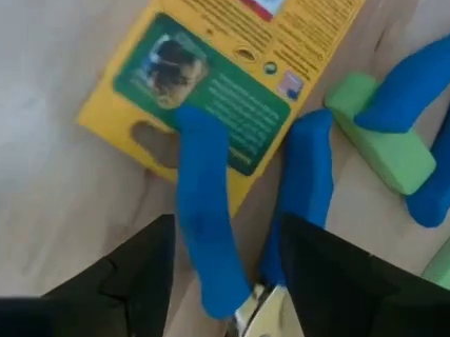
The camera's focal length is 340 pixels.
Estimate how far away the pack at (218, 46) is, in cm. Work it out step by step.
Physical size: about 7.1 cm
Edge pixels: (147, 4), (306, 98)
Size in pixels = sqrt((306 - 147)^2 + (98 - 4)^2) = 185 px
Distance = focal length * physical size / size in pixels = 340 * 7.1 / 185 = 13.0 cm
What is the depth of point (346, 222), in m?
0.159
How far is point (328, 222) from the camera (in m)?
0.156
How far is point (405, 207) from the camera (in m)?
0.166
